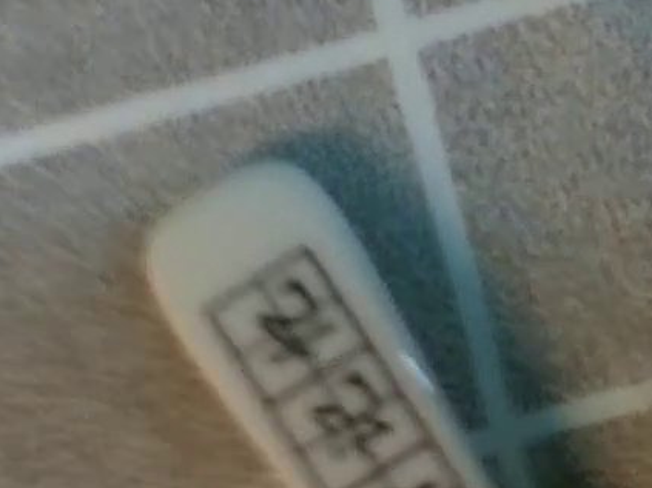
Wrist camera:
> What distance is the spot at pixel 341,125 from the camera at (inches)? Answer in JSON.
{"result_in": 4.7}
> Please tell me the depth of the spot at pixel 318,347 as seen from the camera. Give it in inches. Answer in JSON.
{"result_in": 4.6}
> Find the real distance, not the image one, between the spot at pixel 510,373 and the spot at pixel 341,125. Give it in inches. Answer in JSON.
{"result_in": 1.0}
> Camera distance of the spot at pixel 205,464 (inches)? Answer in JSON.
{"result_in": 4.8}
> Depth reading at the spot at pixel 187,97 (inches)? Answer in JSON.
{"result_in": 4.7}
> Quick one: depth of the spot at pixel 603,437 (inches)? Answer in JSON.
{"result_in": 4.8}
